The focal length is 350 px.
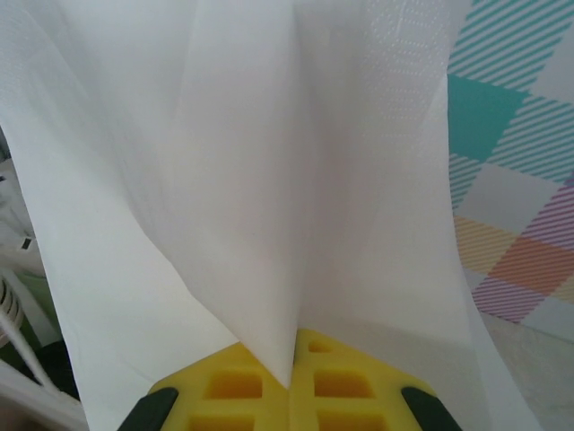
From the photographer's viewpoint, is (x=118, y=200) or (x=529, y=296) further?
(x=529, y=296)

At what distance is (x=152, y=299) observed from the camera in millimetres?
121

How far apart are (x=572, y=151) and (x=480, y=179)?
0.307 ft

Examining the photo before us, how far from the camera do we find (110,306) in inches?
4.84

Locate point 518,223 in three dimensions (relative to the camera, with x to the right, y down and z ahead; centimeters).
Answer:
(31.0, 0.8, 45.9)

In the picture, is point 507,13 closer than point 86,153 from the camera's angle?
No

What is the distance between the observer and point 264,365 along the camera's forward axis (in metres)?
0.071

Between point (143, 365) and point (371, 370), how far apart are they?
8.5 centimetres

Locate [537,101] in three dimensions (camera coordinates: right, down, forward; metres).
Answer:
(0.269, -0.122, 0.368)

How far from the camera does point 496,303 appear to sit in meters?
0.555

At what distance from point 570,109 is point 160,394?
0.461m

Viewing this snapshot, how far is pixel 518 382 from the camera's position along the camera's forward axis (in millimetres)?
494

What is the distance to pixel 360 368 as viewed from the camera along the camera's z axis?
0.228 ft

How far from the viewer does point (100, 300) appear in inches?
4.87

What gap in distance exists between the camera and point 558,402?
48.0cm

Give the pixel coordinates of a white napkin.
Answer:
(269,180)

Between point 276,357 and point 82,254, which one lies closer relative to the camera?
point 276,357

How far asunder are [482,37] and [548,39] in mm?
57
